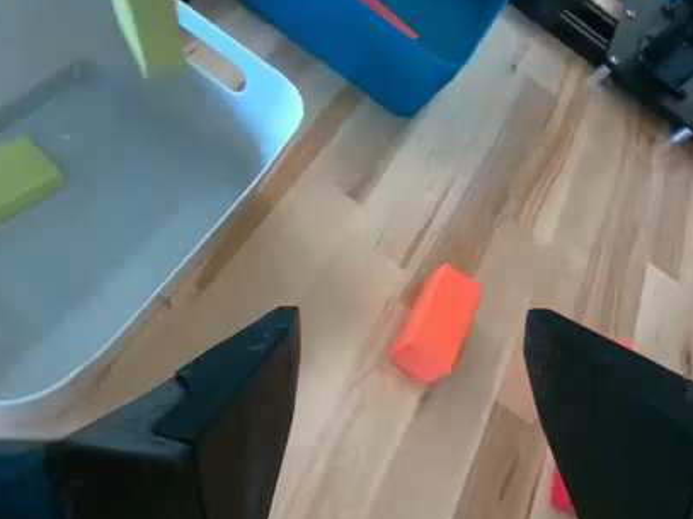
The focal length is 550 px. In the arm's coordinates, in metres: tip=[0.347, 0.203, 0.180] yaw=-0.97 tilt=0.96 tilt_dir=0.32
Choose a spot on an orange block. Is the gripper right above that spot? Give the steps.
Orange block: at (428, 344)
Spot straight below the gripper: (246, 478)
Offset right in the picture ≈ 0.086 m
Offset up in the picture ≈ 0.069 m
Picture right, in the arm's axes = (cos(yaw), sin(yaw)) = (cos(-0.97), sin(-0.97)) = (0.565, -0.825)
Picture up, in the arm's axes = (-sin(yaw), cos(yaw)) = (0.825, 0.565)
Move = offset right × picture right + offset up × picture up = 0.086 × (0.565, -0.825) + 0.069 × (0.825, 0.565) = (0.106, -0.032) m
New position = tip + move = (0.347, 0.203) + (0.106, -0.032) = (0.453, 0.171) m
Length of the move = √(0.106² + (-0.032)²) = 0.111 m
Lined up (within 0.02 m)? 0.111 ≥ 0.02, so no
